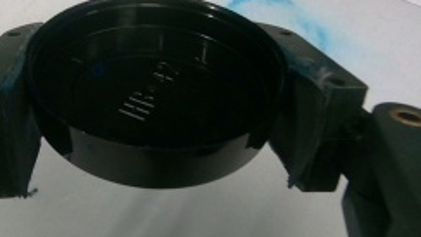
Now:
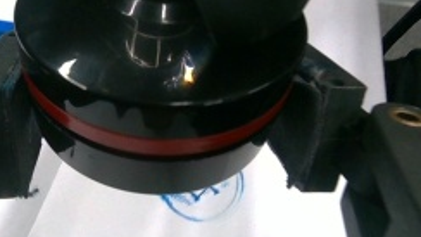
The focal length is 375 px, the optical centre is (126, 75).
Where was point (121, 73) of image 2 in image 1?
moved
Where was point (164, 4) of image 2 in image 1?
moved
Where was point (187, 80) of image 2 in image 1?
moved
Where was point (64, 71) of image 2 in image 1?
moved
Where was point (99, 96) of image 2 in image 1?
moved
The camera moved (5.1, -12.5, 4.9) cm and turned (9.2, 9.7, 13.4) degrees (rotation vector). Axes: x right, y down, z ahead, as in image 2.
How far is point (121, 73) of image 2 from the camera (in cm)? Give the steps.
Match in image 1: it moved, so can't triangulate
Depth by eye ≈ 7.3 cm
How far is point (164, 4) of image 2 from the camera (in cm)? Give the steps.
Match in image 1: it moved, so can't triangulate
Depth by eye ≈ 7.8 cm
